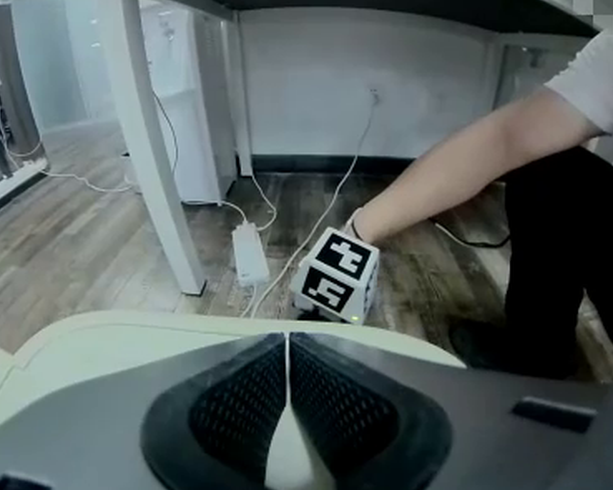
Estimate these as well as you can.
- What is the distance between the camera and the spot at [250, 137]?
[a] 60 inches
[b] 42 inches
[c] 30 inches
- [b]
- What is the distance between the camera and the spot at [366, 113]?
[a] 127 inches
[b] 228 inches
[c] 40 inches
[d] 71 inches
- [c]
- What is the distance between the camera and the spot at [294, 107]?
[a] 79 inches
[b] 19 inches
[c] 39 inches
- [c]
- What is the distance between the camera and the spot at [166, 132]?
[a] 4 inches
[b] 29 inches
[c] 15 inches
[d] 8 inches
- [b]
